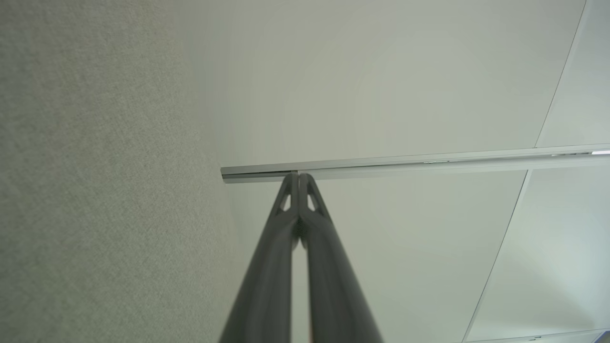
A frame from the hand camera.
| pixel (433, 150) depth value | 73 centimetres |
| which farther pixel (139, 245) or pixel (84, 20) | Pixel (139, 245) |
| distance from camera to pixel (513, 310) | 102 centimetres |
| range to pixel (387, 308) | 105 centimetres |
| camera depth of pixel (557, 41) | 59 centimetres |
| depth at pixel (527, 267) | 91 centimetres |
